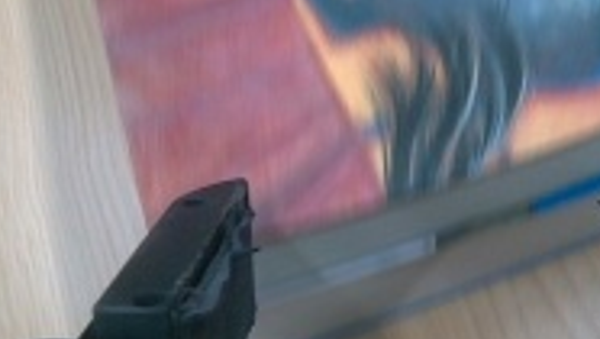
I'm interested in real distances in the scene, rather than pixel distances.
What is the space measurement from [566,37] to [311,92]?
0.048 meters

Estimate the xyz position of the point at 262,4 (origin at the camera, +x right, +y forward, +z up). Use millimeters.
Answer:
(-7, 136, 31)

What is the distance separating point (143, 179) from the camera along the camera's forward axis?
116 mm

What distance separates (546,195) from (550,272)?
0.034m

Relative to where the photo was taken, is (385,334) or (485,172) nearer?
(485,172)

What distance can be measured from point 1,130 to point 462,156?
127mm

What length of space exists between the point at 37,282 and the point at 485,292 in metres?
0.102

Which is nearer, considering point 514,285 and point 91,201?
point 514,285

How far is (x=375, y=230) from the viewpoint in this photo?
11.8cm

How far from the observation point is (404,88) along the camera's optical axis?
12.3 centimetres

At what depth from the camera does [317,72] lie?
0.126 metres

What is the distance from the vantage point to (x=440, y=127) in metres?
0.118

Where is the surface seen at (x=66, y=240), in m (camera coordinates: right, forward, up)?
(-0.054, 0.171, -0.017)

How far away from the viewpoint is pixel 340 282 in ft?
0.417

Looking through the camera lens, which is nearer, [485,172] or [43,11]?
[485,172]

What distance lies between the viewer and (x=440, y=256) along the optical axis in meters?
0.135

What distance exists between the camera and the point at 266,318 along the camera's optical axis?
13.4 centimetres

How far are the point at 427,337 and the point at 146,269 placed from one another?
9.2 centimetres

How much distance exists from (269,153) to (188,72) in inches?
0.89

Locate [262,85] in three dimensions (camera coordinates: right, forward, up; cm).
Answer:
(-0.6, 12.5, 1.5)

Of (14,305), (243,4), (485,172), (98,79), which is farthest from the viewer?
(98,79)

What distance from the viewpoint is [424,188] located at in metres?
0.112

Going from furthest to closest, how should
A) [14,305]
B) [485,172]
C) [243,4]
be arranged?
1. [14,305]
2. [243,4]
3. [485,172]
